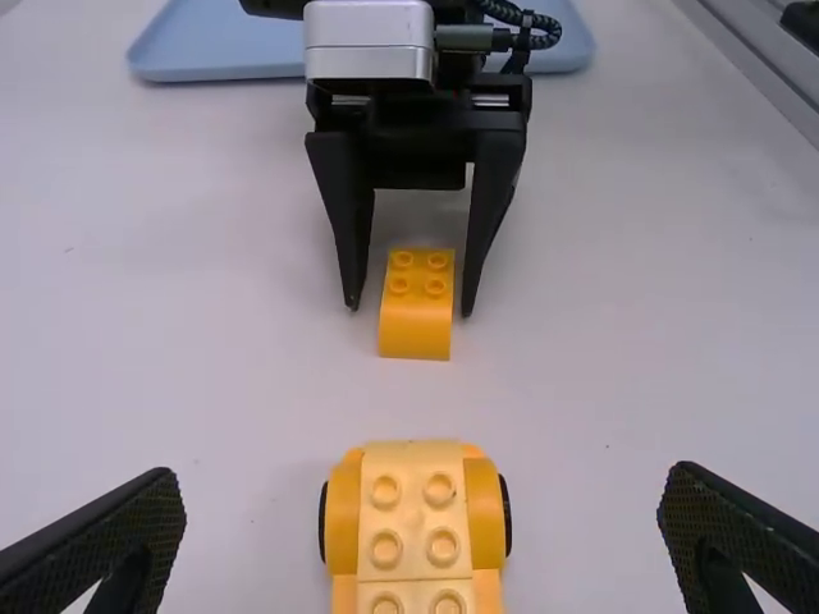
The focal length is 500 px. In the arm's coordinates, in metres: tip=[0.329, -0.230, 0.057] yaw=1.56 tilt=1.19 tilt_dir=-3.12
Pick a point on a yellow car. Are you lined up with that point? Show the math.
Yellow car: pixel (413, 512)
Spot straight below the gripper: (437, 569)
Offset right in the picture: about -0.006 m
Offset up in the picture: about 0.015 m
Picture right, in the arm's axes = (cos(yaw), sin(yaw)) = (cos(1.56), sin(1.56)) = (0.011, 1.000)
Picture up, in the arm's axes = (-sin(yaw), cos(yaw)) = (-1.000, 0.011)
Move = offset right * picture right + offset up * picture up = -0.006 * (0.011, 1.000) + 0.015 * (-1.000, 0.011) = (-0.015, -0.006) m
New position = tip + move = (0.329, -0.230) + (-0.015, -0.006) = (0.314, -0.236) m
Length of the move = sqrt((-0.015)^2 + (-0.006)^2) = 0.016 m
Lined up (within 0.02 m)? 0.016 < 0.02, so yes
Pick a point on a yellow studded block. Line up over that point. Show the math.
Yellow studded block: pixel (419, 284)
Spot straight below the gripper: (437, 569)
Offset right in the picture: about -0.006 m
Offset up in the picture: about 0.120 m
Picture right, in the arm's axes = (cos(yaw), sin(yaw)) = (cos(1.56), sin(1.56)) = (0.011, 1.000)
Picture up, in the arm's axes = (-sin(yaw), cos(yaw)) = (-1.000, 0.011)
Move = offset right * picture right + offset up * picture up = -0.006 * (0.011, 1.000) + 0.120 * (-1.000, 0.011) = (-0.120, -0.005) m
New position = tip + move = (0.329, -0.230) + (-0.120, -0.005) = (0.209, -0.235) m
Length of the move = sqrt((-0.120)^2 + (-0.005)^2) = 0.120 m
Already lined up (within 0.02 m)? 0.120 >= 0.02, so no
